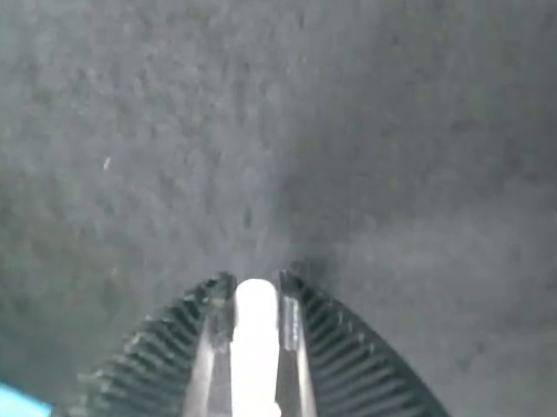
Query: What distance is the thin white pen at 255,342 from the camera at? No need to be exact.
Result: Approx. 13 centimeters.
Query: What distance is the surface at 146,107 from the camera at? No need to be exact.
Result: Approx. 12 centimeters.
Query: What distance is the surface at 72,154 from the camera at? No need to be exact.
Result: Approx. 13 centimeters.
Query: What distance is the surface at 215,72 from the camera at? No need to be exact.
Result: Approx. 11 centimeters.
Query: What distance is the surface at 381,379 from the camera at? No need to be exact.
Result: Approx. 9 centimeters.
Query: What distance is the surface at 424,144 from the camera at? No need to be exact.
Result: Approx. 12 centimeters.
